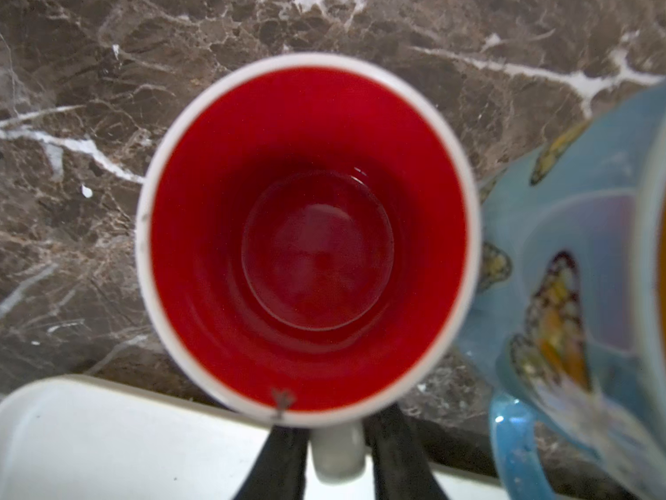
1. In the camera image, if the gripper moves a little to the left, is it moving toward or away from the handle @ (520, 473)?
away from
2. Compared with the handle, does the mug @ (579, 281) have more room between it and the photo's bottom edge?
yes
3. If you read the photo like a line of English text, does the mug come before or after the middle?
after
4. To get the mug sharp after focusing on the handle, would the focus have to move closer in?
yes
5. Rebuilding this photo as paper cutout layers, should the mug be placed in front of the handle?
yes
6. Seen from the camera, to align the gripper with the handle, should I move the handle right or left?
left
